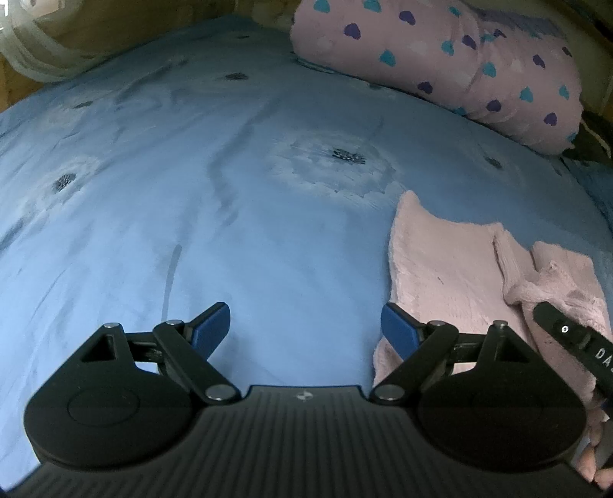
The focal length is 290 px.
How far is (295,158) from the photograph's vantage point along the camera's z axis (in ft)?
1.148

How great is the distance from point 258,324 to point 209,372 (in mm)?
132

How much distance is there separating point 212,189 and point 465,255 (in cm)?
27.5

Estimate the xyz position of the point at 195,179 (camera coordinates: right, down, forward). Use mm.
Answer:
(-125, -70, 299)

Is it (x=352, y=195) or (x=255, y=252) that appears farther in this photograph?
(x=352, y=195)

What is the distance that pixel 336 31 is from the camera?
0.569 metres

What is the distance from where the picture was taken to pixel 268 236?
257 mm

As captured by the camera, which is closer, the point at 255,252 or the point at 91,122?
the point at 255,252

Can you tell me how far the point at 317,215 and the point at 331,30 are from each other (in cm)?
57.6

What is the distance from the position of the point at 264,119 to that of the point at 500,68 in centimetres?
60.1

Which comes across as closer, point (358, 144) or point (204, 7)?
point (358, 144)

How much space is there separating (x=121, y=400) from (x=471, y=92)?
0.802 m

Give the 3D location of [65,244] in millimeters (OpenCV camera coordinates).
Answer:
(-245, 3, 213)

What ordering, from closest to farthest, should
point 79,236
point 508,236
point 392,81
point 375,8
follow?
point 79,236 → point 508,236 → point 375,8 → point 392,81

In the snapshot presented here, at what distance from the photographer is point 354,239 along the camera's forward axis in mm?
268

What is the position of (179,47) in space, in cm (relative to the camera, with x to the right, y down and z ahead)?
(-42.4, -64.5, 72.1)

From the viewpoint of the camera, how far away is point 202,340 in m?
0.106

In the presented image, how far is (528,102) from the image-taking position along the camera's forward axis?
505 mm

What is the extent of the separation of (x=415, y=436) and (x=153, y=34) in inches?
46.68

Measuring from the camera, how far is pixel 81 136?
338 millimetres

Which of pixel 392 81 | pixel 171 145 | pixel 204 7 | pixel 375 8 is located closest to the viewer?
pixel 171 145

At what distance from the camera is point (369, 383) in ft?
0.580

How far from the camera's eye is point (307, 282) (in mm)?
230
